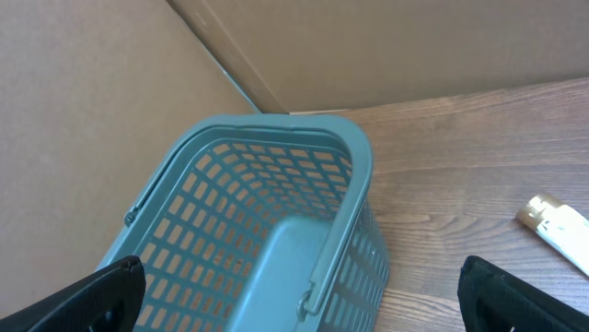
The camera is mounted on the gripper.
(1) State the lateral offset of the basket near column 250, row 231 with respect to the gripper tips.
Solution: 0.078 m left.
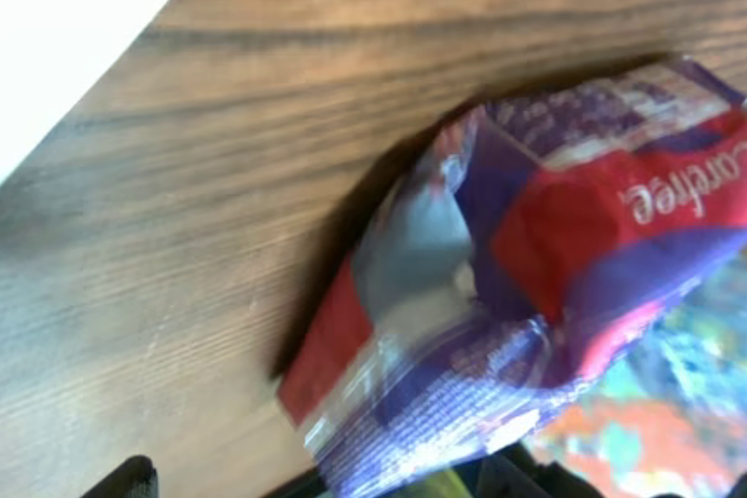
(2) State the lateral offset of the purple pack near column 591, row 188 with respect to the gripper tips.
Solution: 0.058 m right.
